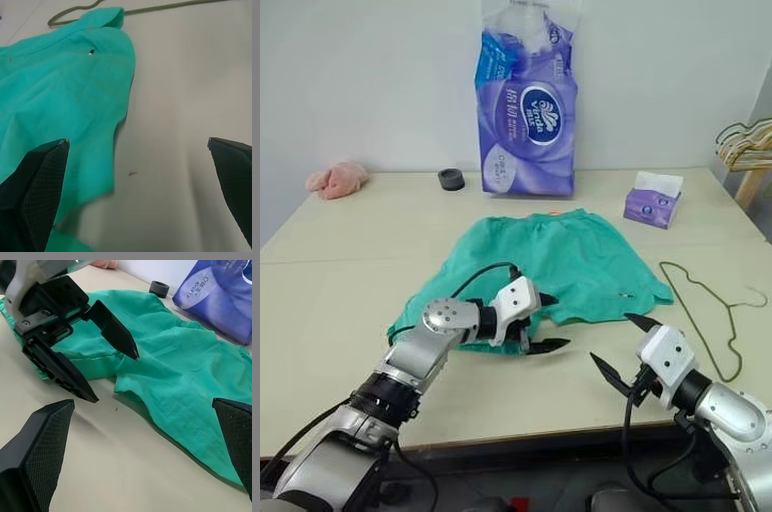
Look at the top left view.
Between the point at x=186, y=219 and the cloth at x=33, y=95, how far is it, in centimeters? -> About 15.8 cm
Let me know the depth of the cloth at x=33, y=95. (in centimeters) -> About 18.4 cm
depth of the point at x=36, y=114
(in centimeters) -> About 16.4 cm
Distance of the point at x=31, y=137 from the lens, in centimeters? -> About 15.3 cm
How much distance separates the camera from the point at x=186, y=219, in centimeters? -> About 11.4 cm
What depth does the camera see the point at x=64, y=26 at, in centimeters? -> About 24.7 cm
